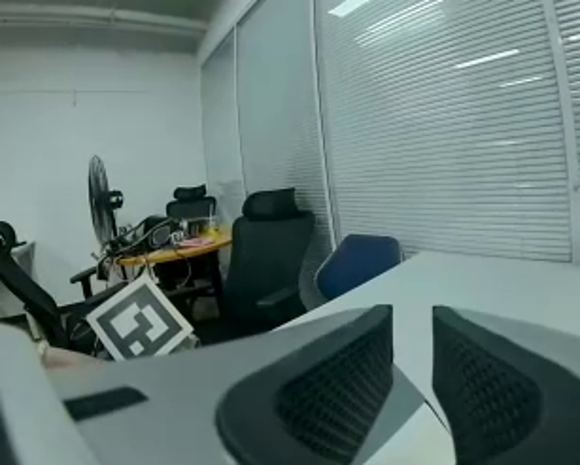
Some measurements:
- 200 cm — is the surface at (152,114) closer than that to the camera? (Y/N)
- N
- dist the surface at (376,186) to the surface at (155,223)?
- 140.3 cm
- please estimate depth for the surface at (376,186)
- 113.4 cm
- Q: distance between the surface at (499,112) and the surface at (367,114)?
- 57.1 cm
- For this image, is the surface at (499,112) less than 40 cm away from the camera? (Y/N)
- N
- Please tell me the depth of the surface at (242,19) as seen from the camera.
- 200.5 cm
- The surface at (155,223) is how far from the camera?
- 187.3 cm
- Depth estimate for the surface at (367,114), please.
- 108.1 cm
